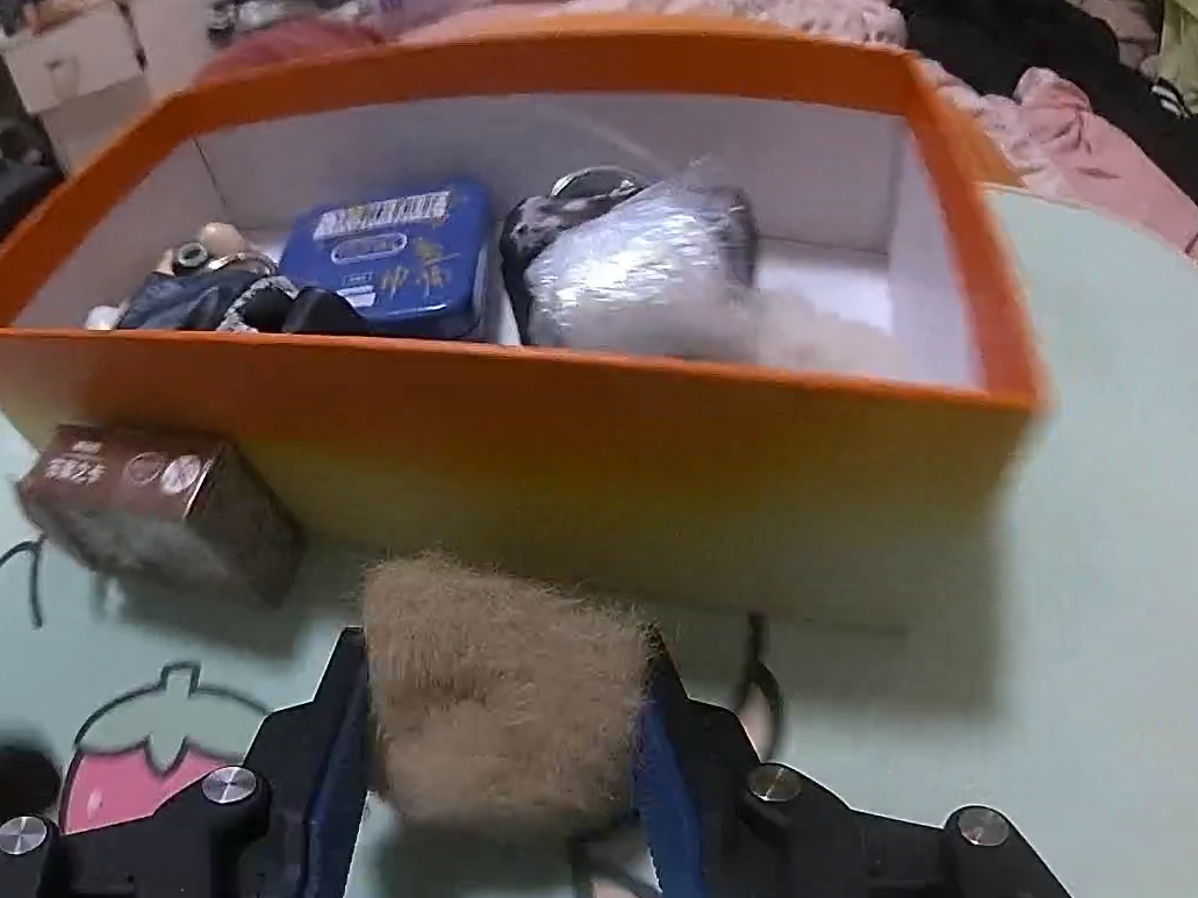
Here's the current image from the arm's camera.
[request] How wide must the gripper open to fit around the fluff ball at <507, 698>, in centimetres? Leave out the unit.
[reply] 3.9
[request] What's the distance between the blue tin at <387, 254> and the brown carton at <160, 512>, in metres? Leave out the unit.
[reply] 0.102
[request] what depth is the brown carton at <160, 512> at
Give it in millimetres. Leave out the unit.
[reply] 128
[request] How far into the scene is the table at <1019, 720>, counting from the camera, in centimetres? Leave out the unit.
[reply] 11.0
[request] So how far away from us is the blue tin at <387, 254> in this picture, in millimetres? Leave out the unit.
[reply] 195
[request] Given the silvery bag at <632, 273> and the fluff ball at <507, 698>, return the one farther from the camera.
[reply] silvery bag
